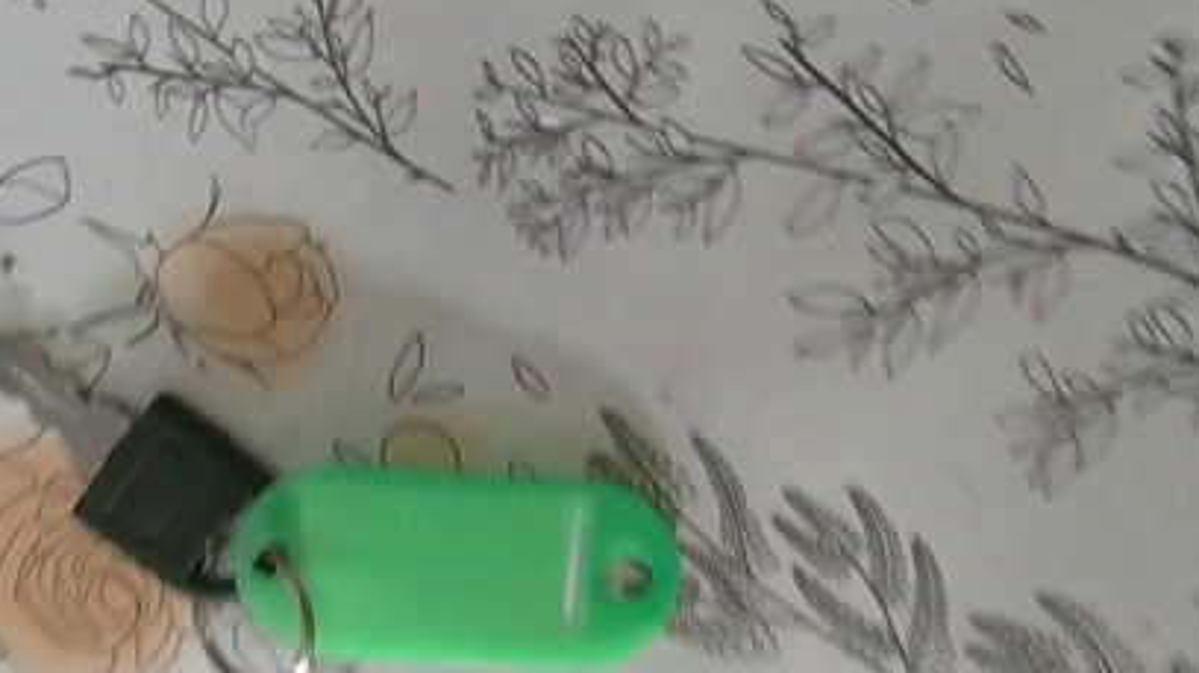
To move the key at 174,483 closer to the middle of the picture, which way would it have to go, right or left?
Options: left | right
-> right
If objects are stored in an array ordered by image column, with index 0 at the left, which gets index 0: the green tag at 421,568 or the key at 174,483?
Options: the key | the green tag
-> the key
